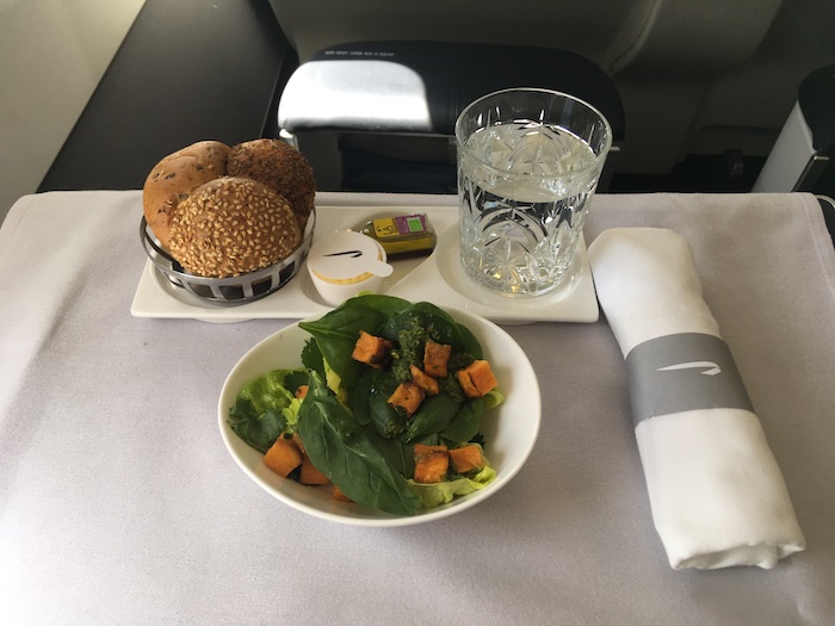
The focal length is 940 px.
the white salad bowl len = 6.3 in
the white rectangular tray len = 10.7 in
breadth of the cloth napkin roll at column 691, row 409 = 2.3 in
